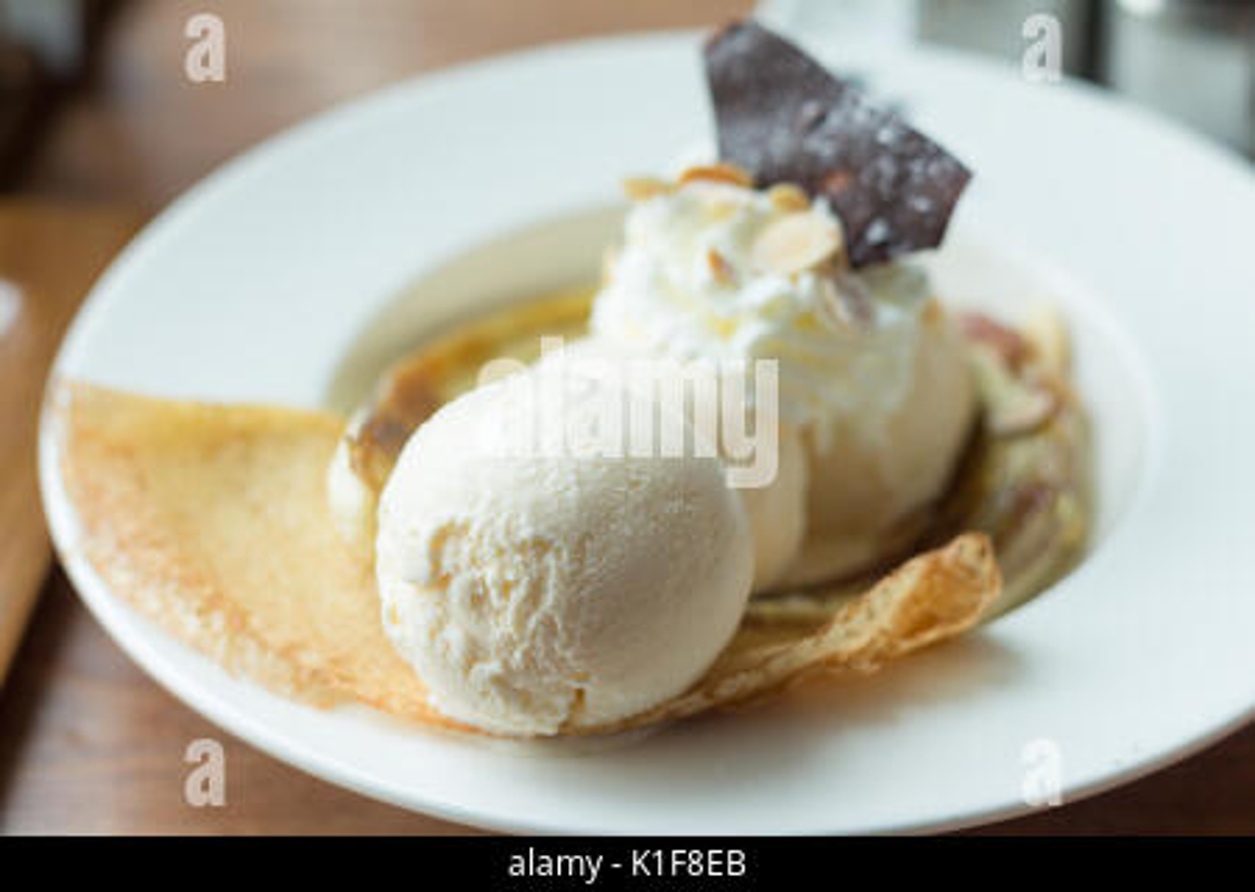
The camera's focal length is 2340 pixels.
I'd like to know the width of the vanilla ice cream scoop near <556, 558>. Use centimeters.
Best guess: 5.1 cm.

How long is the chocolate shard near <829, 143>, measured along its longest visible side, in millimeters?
That's around 49 mm.

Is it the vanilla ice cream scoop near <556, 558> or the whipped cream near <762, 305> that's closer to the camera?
The vanilla ice cream scoop, it seems.

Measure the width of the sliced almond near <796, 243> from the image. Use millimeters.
I'd estimate 9 mm.

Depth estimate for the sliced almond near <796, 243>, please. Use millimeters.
I'd estimate 372 mm.

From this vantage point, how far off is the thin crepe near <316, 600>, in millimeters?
The camera is 350 mm from the thin crepe near <316, 600>.

